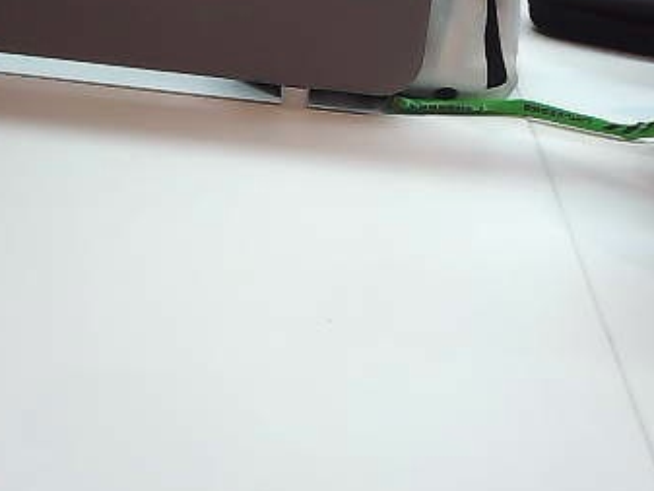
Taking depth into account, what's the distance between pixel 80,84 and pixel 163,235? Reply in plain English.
Pixel 80,84 and pixel 163,235 sit about 27.6 cm from each other.
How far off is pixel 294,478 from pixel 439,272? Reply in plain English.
A string stretched from pixel 439,272 to pixel 294,478 would measure 18.8 cm.
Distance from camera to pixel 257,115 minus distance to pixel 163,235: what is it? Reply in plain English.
The depth gap between pixel 163,235 and the farther pixel 257,115 is 19.3 cm.
